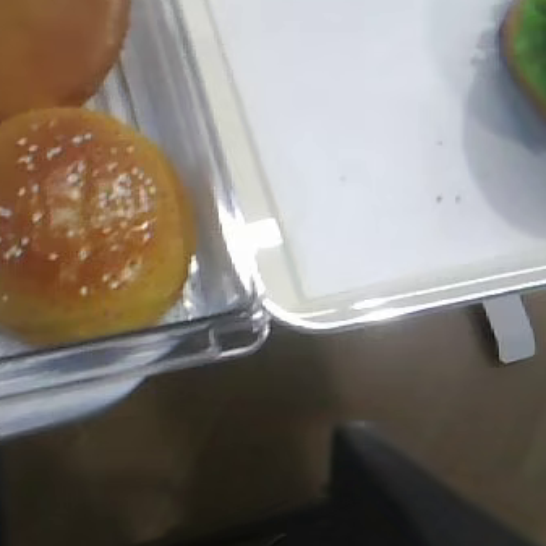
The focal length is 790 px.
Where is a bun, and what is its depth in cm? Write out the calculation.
Location: (72, 234)
Endpoints: (53, 109), (86, 338)
Size in pixels = √((86 − 53)² + (338 − 109)²) = 231 px
Physical size ≈ 8.3 cm
Distance from the camera = focal length × physical size ÷ size in pixels = 790 × 8.3 ÷ 231 = 28.4 cm
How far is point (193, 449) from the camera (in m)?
1.12
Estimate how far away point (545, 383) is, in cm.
120.7
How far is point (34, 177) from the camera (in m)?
0.27
